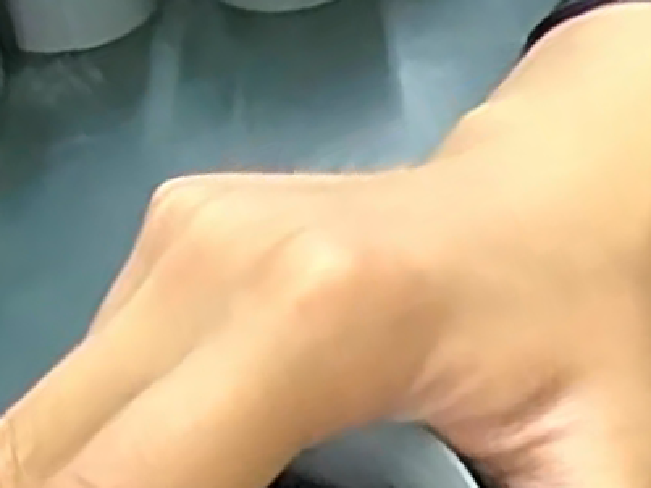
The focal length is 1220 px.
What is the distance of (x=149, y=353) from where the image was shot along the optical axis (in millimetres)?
160

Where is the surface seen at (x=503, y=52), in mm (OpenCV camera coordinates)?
(47, -51, 330)

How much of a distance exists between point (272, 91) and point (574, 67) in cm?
10.5

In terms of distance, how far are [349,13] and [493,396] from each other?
0.206 metres

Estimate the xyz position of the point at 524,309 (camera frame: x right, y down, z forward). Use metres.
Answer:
(0.026, 0.009, 0.166)

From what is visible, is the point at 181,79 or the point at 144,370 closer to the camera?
the point at 144,370

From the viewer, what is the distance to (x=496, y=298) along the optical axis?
0.536ft

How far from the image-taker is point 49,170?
0.295 m

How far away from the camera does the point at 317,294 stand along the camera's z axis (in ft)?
0.474

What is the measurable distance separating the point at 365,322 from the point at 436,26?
0.671 feet

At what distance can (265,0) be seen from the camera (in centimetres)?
33.9

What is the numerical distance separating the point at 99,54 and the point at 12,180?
0.179ft

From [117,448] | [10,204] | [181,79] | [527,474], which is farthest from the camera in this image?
[181,79]

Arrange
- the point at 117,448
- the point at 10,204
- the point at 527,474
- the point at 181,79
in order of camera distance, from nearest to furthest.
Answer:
the point at 117,448
the point at 527,474
the point at 10,204
the point at 181,79

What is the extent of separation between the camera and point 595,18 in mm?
244

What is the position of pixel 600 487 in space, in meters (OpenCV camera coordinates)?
(0.032, 0.029, 0.149)

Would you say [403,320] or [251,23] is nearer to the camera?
[403,320]

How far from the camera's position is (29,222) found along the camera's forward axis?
279mm

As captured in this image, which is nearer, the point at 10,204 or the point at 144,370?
the point at 144,370

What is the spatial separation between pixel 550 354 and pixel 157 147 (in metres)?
0.164

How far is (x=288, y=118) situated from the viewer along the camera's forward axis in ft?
1.031

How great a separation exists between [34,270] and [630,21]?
13.5 centimetres

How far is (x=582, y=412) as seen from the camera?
15.8cm
